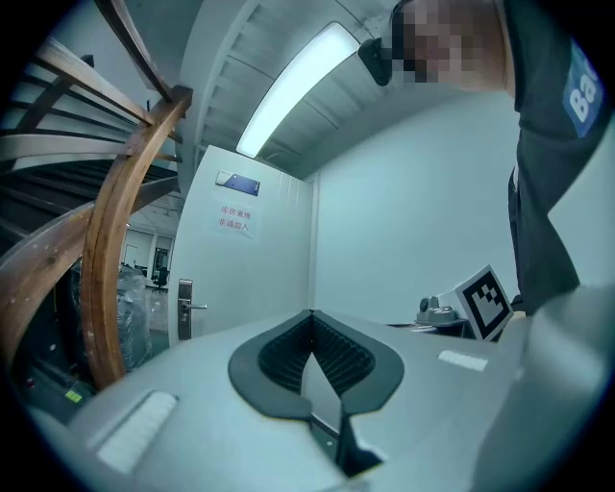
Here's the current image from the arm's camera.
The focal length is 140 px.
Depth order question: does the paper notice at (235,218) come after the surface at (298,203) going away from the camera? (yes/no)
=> no
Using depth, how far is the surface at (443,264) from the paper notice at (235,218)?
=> 1100 millimetres
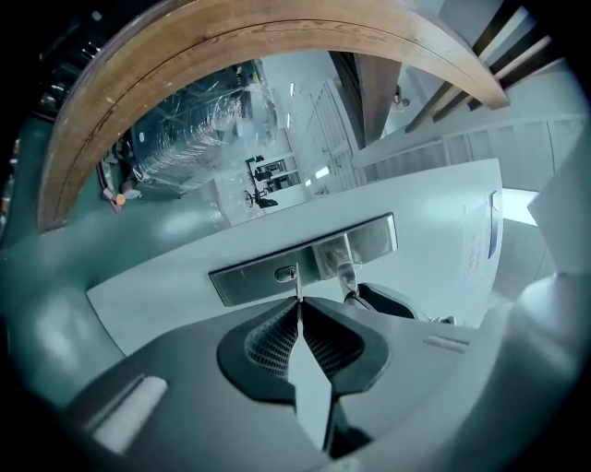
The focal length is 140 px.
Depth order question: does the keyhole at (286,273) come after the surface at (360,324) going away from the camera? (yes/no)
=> yes
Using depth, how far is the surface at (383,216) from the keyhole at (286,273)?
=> 186 millimetres
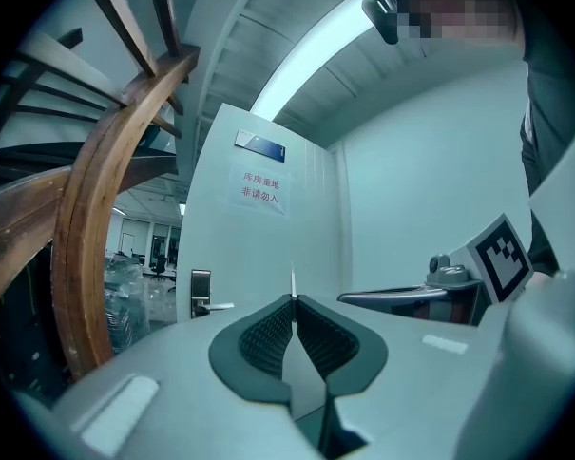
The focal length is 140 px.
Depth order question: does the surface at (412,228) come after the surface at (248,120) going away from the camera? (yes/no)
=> no
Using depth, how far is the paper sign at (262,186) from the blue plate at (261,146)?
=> 234 millimetres
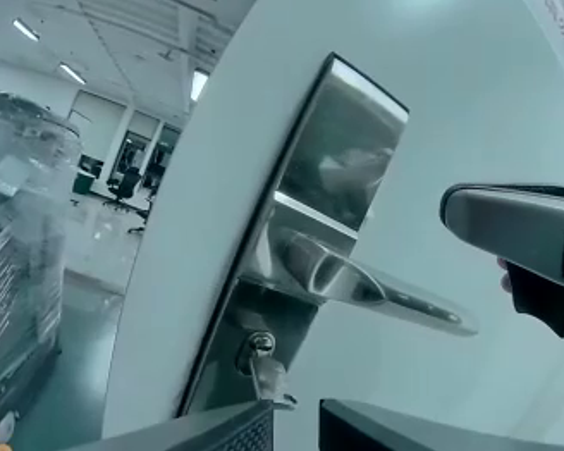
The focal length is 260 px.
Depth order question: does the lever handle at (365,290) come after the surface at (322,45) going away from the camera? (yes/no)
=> no
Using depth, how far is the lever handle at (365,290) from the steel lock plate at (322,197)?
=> 64 millimetres
